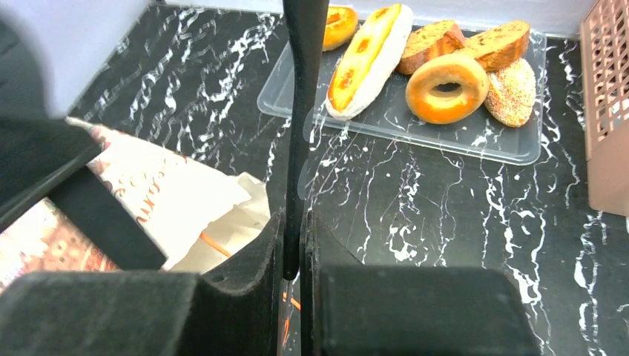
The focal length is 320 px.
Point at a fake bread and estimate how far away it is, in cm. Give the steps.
Pixel: (370, 59)
Edge pixels: (347, 49), (390, 73)
Apparent size = sqrt((390 - 347)**2 + (73 - 49)**2) = 49 px
Actual size ~ 7.1 cm
Depth = focal length * actual size / apparent size = 320 * 7.1 / 49 = 46.4 cm
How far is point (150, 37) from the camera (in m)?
0.60
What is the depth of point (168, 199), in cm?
29.0
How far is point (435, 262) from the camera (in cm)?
35.9
